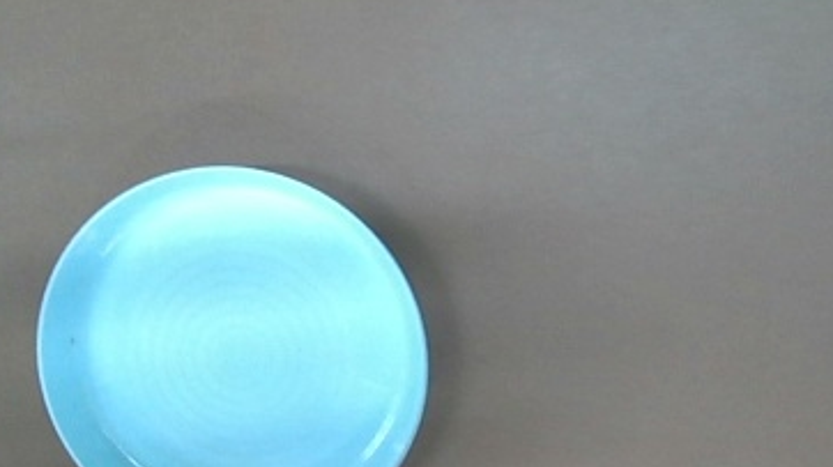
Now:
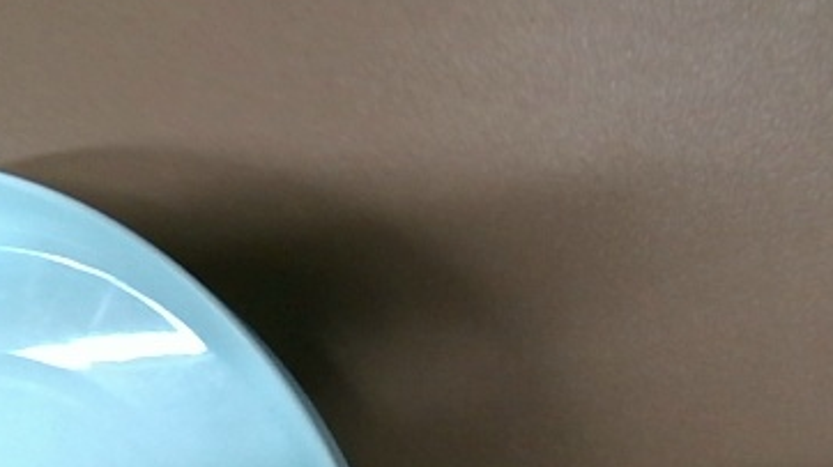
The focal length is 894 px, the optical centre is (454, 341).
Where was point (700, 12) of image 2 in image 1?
[526, 93]
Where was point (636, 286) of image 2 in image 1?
[495, 200]
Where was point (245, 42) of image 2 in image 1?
[343, 89]
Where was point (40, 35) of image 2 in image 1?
[256, 78]
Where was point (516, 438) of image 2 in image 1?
[443, 261]
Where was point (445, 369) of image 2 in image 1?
[415, 230]
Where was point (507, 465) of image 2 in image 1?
[438, 273]
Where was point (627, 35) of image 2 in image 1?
[496, 100]
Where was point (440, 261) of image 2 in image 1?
[416, 184]
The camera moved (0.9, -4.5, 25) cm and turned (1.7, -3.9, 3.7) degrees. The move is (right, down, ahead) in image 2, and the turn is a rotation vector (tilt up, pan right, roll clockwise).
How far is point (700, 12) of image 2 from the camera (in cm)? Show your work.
In image 1: (526, 93)
Lens distortion: small
With the camera's turn undone = (526, 93) rotated by (-1.7, 3.9, -3.7) degrees = (571, 114)
Disparity in x = 571 - 700 = -129 px
Pixels from centre = 571 - 454 = 117 px
Depth = (focal length × move right - pixels from centre × move ahead) / disparity = (894 × 0.9 - 117 × 25) / (-129) = (804.6 - 2925) / (-129) = -2120.4 / (-129) = 16.4 cm
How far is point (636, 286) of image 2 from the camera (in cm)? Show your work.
In image 1: (495, 200)
Lens distortion: small
With the camera's turn undone = (495, 200) rotated by (-1.7, 3.9, -3.7) degrees = (548, 222)
Disparity in x = 548 - 636 = -88 px
Pixels from centre = 548 - 454 = 94 px
Depth = (focal length × move right - pixels from centre × move ahead) / disparity = (894 × 0.9 - 94 × 25) / (-88) = (804.6 - 2350) / (-88) = -1545.4 / (-88) = 17.6 cm
